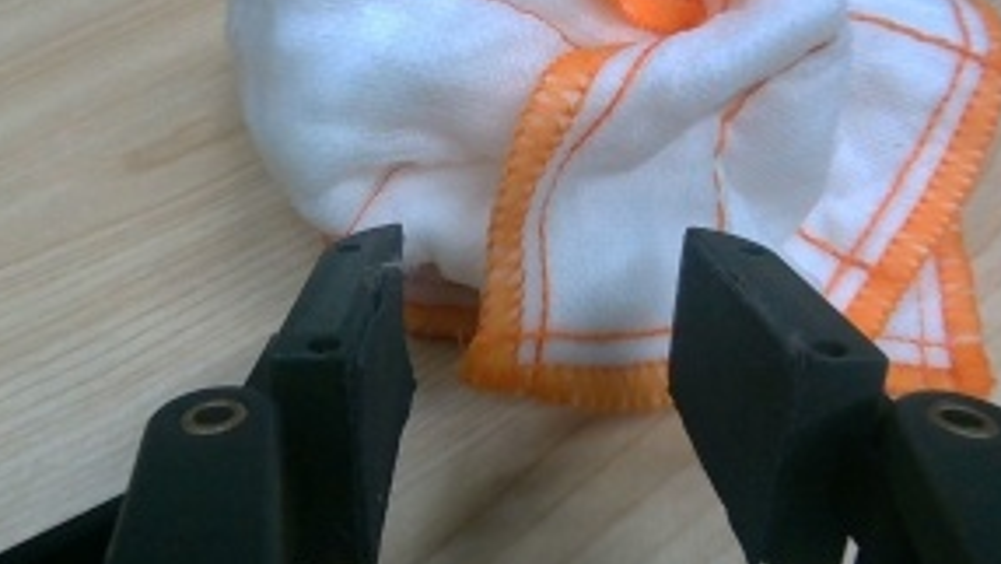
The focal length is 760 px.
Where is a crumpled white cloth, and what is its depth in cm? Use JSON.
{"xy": [572, 110], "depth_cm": 11.7}
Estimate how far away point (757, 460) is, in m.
0.079
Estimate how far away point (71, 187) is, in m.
0.161
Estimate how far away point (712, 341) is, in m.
0.090
